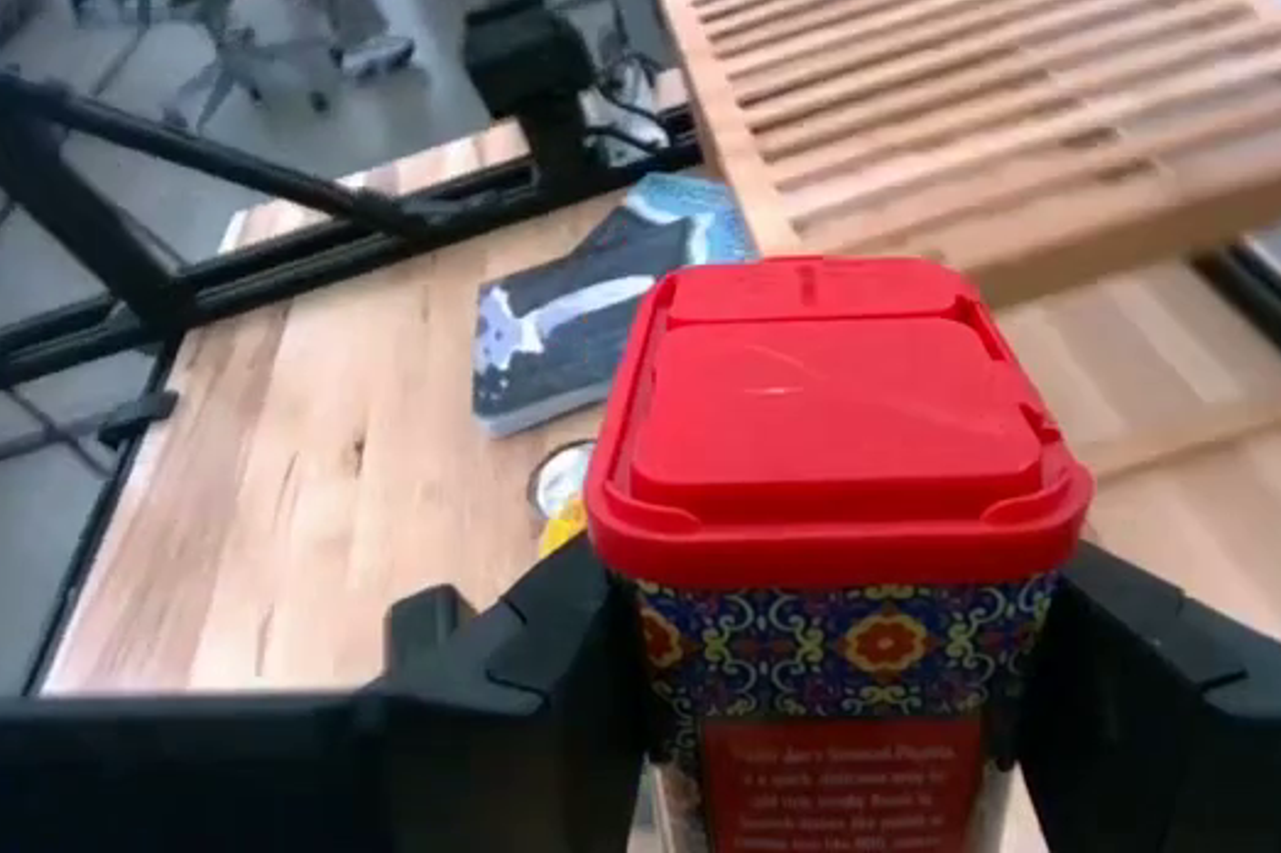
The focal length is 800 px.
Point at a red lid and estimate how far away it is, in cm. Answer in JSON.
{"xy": [833, 452], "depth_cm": 7.1}
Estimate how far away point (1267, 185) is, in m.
0.275
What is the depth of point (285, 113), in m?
2.910
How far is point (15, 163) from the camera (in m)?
0.559
